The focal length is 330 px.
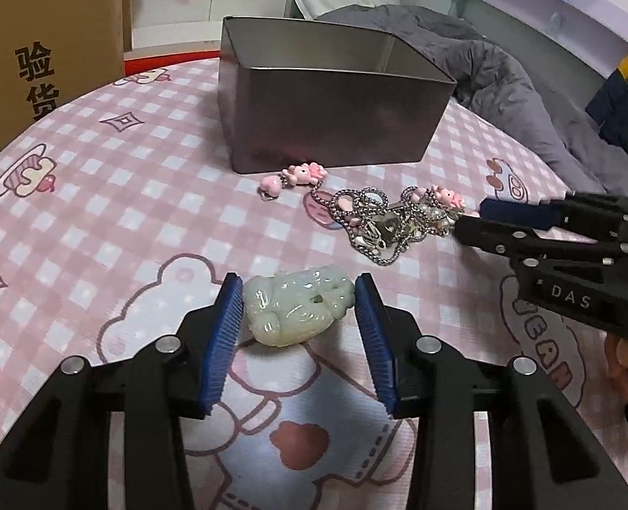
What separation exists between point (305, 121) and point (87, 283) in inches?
5.56

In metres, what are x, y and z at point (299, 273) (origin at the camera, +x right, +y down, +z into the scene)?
(-0.006, 0.007, 0.134)

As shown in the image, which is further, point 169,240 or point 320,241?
point 320,241

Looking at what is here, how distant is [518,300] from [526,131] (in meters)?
0.74

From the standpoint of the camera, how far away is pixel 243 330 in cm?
13.6

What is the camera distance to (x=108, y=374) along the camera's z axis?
0.07m

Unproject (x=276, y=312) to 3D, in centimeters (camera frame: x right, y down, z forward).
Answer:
(-1.4, 2.1, 12.1)

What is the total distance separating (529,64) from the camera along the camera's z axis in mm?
1349

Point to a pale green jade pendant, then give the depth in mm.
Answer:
(297, 310), 123 mm

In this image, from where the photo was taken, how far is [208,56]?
3.436ft

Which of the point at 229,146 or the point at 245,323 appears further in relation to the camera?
the point at 229,146

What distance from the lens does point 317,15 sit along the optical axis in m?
1.15

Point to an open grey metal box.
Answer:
(329, 110)

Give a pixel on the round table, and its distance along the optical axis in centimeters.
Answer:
(28, 218), 13.3 centimeters

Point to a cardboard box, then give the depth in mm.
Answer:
[44,45], 469 mm

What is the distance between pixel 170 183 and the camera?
6.76 inches

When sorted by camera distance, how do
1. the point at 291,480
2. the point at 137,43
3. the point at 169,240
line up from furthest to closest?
1. the point at 137,43
2. the point at 169,240
3. the point at 291,480

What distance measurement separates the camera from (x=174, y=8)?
1.06m

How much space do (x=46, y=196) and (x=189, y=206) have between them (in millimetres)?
91

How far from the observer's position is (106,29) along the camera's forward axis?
0.54 meters

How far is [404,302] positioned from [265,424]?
0.288 feet
